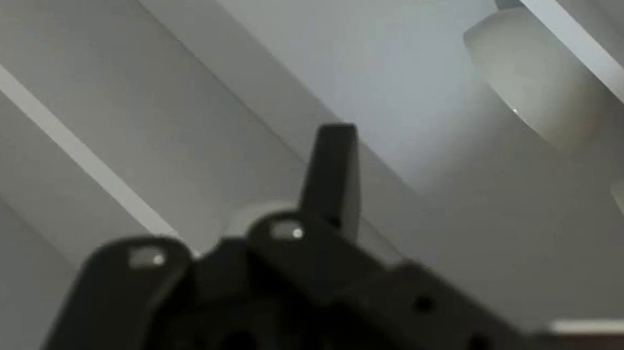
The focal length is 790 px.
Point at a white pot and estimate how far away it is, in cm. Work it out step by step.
Position in the image: (541, 80)
Endpoints: (481, 21), (592, 132)
Apparent span = sqrt((592 - 481)**2 + (132 - 21)**2) = 157 px
Actual span ~ 12.4 cm
Distance from the camera = focal length * actual span / apparent span = 790 * 12.4 / 157 = 62.4 cm
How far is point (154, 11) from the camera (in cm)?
80.6
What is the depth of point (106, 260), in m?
0.106
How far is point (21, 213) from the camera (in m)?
0.871
